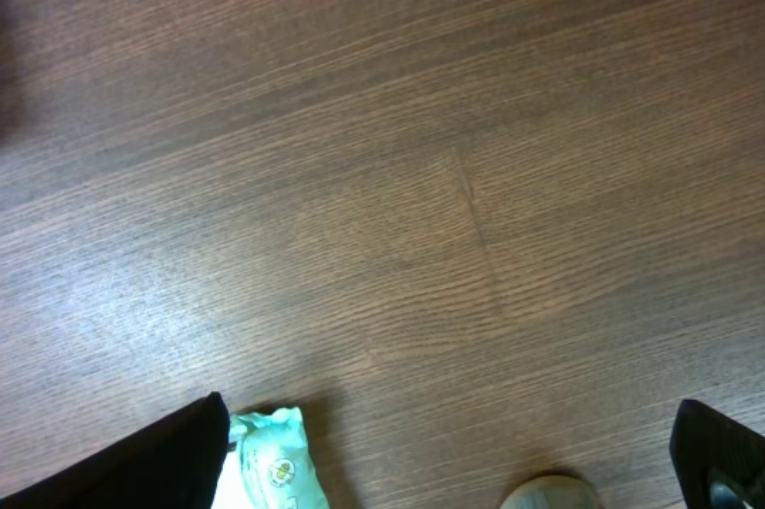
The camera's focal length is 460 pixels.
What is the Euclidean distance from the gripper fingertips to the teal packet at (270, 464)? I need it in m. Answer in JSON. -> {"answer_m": 0.160}
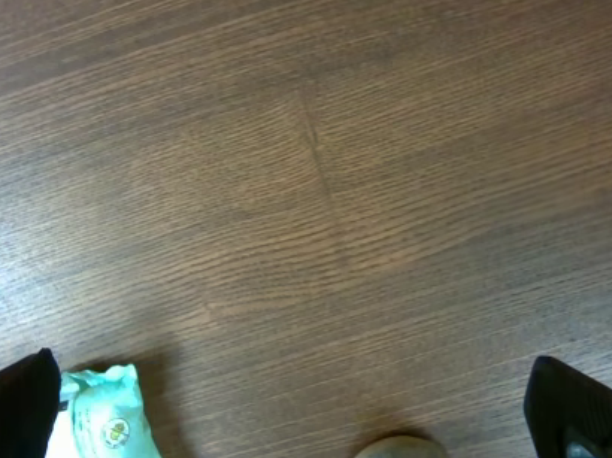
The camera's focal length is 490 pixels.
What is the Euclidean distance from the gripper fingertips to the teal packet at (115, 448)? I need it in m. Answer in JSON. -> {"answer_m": 0.163}
